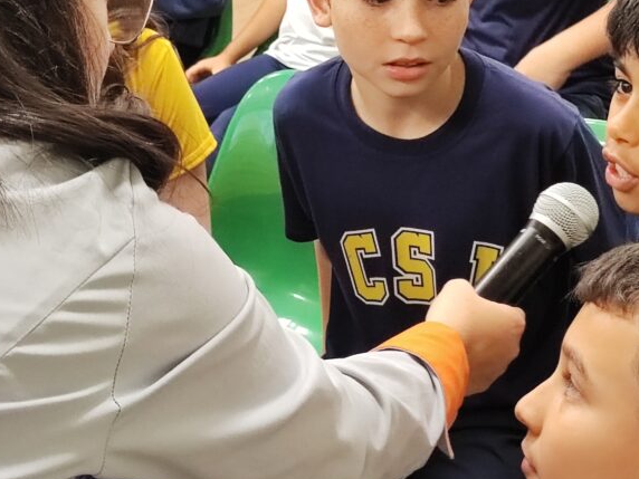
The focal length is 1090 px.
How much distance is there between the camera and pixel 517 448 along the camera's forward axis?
1361 mm

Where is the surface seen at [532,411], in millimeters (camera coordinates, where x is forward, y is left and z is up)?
(934, -183, -148)

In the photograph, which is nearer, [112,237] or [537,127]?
[112,237]

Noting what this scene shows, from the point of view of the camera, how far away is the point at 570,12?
7.40 ft

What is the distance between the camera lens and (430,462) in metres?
1.36

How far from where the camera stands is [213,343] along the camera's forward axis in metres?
0.76

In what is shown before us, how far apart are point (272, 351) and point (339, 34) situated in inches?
24.4

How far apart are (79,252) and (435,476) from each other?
0.75 metres

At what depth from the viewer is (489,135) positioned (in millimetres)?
1290

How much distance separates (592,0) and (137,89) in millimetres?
1057

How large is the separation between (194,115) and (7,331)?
1.14m

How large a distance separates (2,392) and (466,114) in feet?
2.47

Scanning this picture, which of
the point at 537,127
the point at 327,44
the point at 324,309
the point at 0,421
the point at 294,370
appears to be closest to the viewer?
the point at 0,421

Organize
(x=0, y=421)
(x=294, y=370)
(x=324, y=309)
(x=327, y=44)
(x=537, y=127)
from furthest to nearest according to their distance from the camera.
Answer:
1. (x=327, y=44)
2. (x=324, y=309)
3. (x=537, y=127)
4. (x=294, y=370)
5. (x=0, y=421)

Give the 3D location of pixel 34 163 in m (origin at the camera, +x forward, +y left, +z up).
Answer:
(0.75, 0.19, 0.05)

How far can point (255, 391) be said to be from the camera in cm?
80

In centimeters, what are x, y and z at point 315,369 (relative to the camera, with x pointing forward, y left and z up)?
(85, 0, -10)

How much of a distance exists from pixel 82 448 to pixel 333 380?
210mm

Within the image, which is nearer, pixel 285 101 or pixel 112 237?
pixel 112 237

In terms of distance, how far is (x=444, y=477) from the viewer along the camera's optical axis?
134 centimetres

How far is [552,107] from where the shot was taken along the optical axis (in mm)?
1295

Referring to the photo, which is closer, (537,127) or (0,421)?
(0,421)

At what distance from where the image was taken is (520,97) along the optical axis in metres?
1.30
